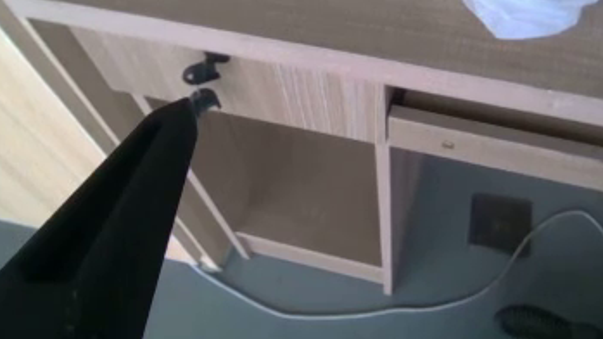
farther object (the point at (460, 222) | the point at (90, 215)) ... the point at (460, 222)
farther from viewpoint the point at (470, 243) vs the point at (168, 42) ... the point at (470, 243)
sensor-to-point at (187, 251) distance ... 95 centimeters
